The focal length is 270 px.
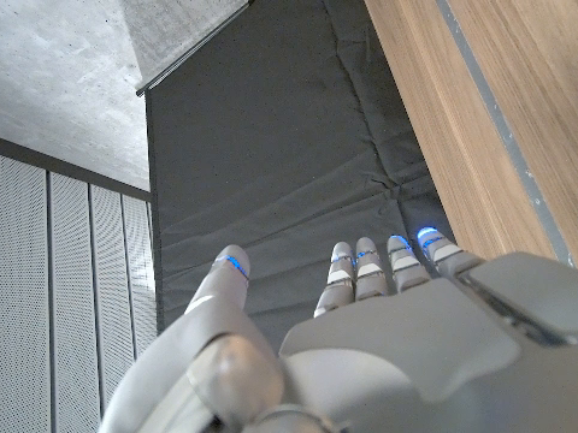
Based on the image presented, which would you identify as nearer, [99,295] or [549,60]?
[549,60]

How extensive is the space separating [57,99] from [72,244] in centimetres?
65.1

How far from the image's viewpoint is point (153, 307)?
5.638ft

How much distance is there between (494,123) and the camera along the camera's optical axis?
0.819 feet

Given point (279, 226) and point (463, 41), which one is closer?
point (463, 41)

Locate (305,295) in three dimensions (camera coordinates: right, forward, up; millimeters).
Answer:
(43, 673, -187)

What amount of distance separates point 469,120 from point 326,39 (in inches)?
23.38

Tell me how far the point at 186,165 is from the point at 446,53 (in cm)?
83.5

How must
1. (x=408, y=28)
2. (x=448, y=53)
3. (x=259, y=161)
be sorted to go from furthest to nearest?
(x=259, y=161), (x=408, y=28), (x=448, y=53)

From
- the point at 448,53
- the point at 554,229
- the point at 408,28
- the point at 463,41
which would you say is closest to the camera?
the point at 554,229

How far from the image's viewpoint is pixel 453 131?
34.5 cm

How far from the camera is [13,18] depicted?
877mm

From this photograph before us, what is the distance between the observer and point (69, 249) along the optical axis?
138.4cm

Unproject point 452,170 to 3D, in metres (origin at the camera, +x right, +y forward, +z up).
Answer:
(0.239, 0.384, 0.062)

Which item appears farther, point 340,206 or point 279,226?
point 279,226

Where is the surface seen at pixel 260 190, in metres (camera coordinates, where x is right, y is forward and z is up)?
(-0.081, 0.788, 0.068)

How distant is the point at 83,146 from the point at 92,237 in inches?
17.65

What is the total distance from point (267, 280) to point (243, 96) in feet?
1.796

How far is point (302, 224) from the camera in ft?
2.318

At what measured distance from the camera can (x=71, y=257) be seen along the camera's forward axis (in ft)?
4.546

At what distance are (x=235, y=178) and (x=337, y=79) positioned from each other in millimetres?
390

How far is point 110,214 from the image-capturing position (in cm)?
164.6

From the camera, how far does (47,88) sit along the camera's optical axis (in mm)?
1099
